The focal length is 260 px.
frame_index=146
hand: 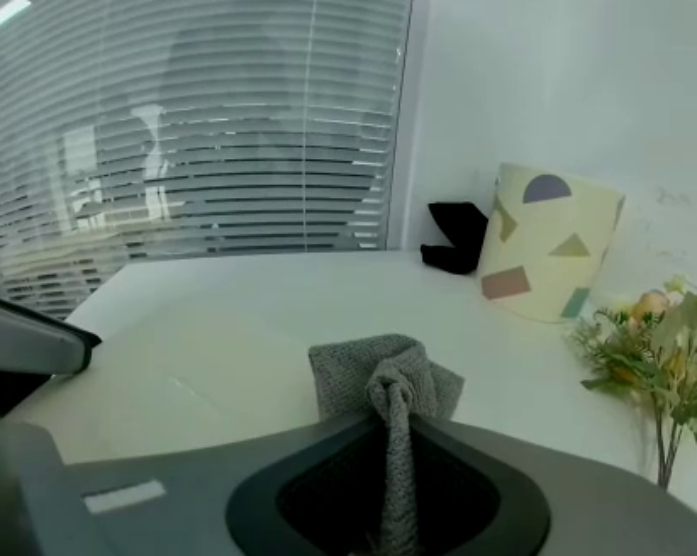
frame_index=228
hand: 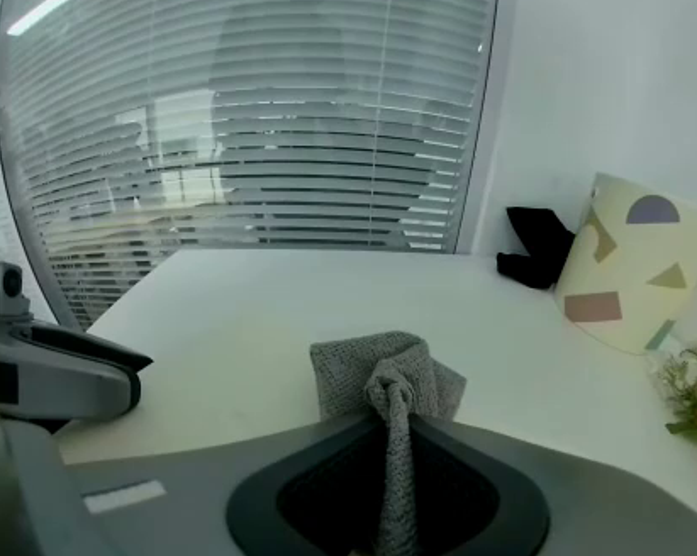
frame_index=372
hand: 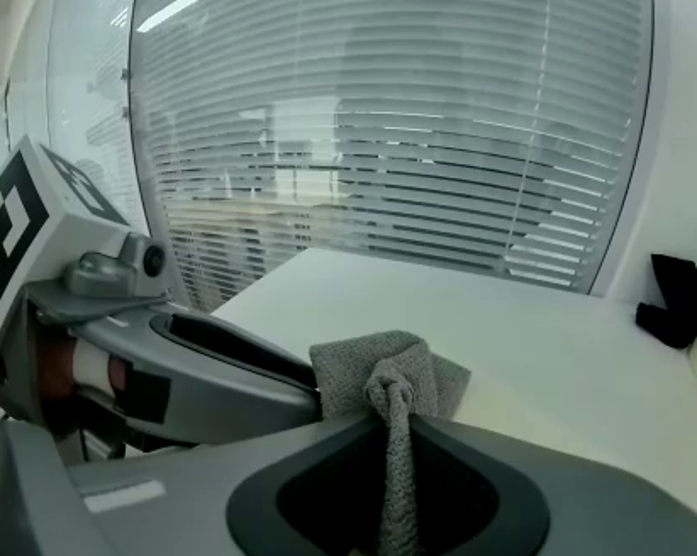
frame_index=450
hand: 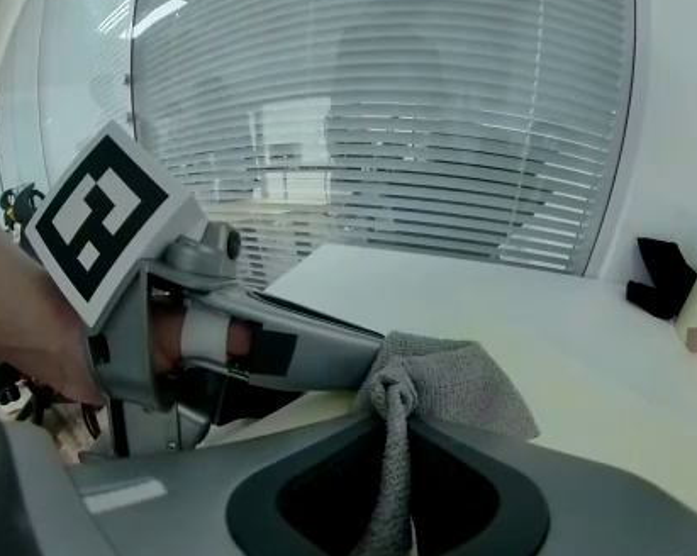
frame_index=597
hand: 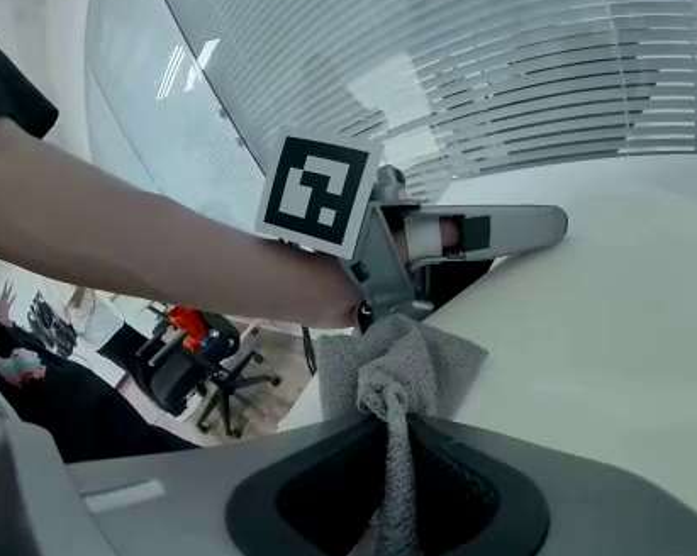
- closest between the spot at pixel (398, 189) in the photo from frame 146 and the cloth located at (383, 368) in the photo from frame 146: The cloth located at (383, 368) in the photo from frame 146
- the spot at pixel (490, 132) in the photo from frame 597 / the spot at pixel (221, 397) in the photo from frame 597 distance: 189.5 cm
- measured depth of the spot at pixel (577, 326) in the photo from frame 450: 23.8 cm
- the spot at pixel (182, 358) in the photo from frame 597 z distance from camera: 127.5 cm
